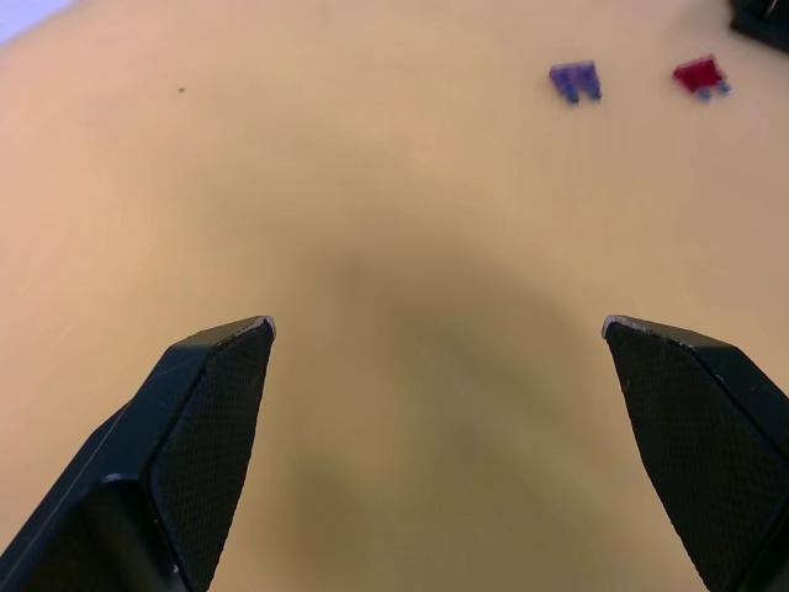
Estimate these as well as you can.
Hey, how wide's the purple fuse (inches)? Leave out the unit.
0.8

